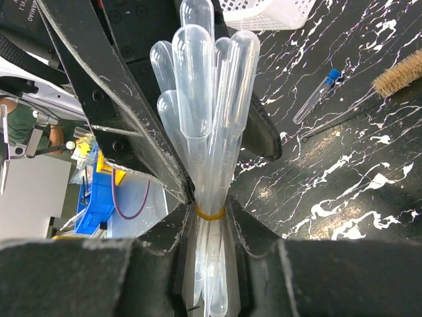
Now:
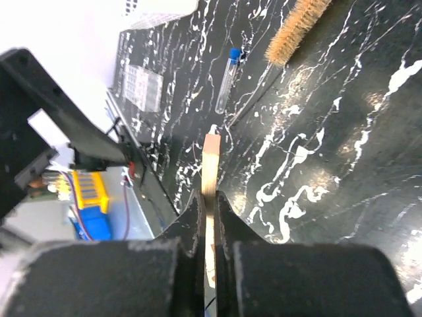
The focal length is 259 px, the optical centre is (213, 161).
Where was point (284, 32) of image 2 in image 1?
[403, 67]
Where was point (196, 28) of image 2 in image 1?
[295, 43]
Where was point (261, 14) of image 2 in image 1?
[375, 48]
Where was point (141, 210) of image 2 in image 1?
[163, 192]
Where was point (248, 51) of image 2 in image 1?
[348, 77]
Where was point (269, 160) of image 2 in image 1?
[338, 179]
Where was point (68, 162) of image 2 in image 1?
hidden
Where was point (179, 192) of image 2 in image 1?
hidden
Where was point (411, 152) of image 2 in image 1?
out of view
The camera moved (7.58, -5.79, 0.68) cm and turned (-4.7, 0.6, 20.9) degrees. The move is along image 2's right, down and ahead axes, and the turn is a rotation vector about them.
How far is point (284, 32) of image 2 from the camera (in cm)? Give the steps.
Same point in image 1: (403, 67)
Lens distortion: small
Corrected for the turn = (403, 67) rotated by (4.7, -0.6, -20.9) degrees = (356, -21)
Parallax in x = 356 - 284 = 72 px
Pixels from centre = 356 - 213 = 143 px
Depth = (focal length × move right - pixels from centre × move ahead) / parallax = (259 × 7.58 - 143 × 0.68) / 72 = (1963.22 - 97.24) / 72 = 1865.98 / 72 = 25.9 cm
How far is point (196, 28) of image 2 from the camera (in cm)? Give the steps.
Same point in image 1: (295, 43)
Lens distortion: small
Corrected for the turn = (295, 43) rotated by (4.7, -0.6, -20.9) degrees = (242, -5)
Parallax in x = 242 - 196 = 46 px
Pixels from centre = 242 - 213 = 29 px
Depth = (focal length × move right - pixels from centre × move ahead) / parallax = (259 × 7.58 - 29 × 0.68) / 46 = (1963.22 - 19.72) / 46 = 1943.5 / 46 = 42.2 cm
